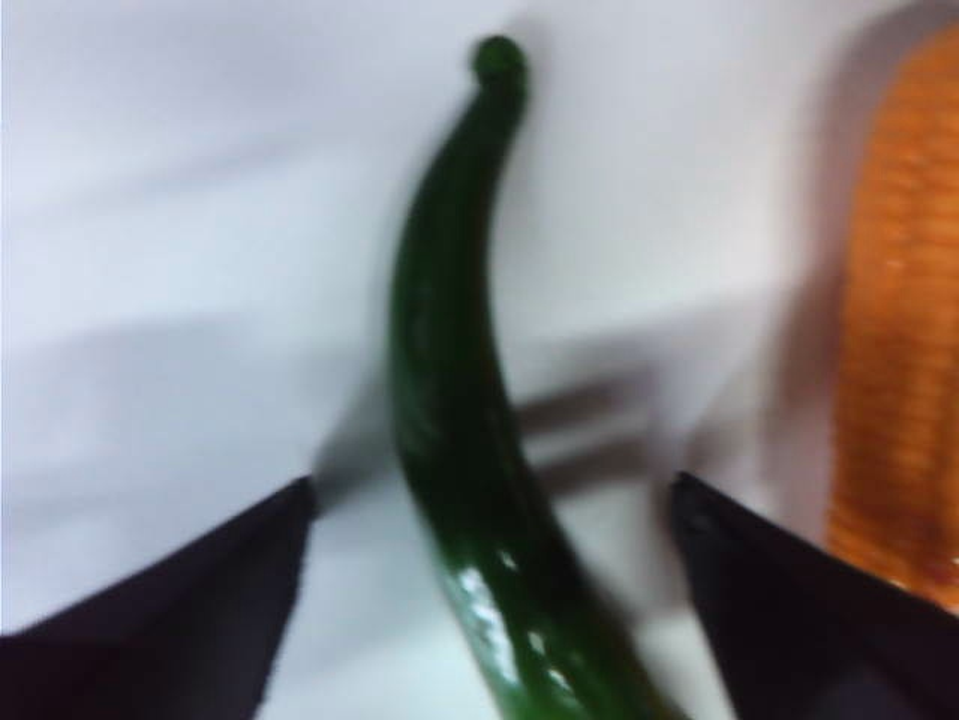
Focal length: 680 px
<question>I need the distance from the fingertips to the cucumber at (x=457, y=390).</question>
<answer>3.0 cm</answer>
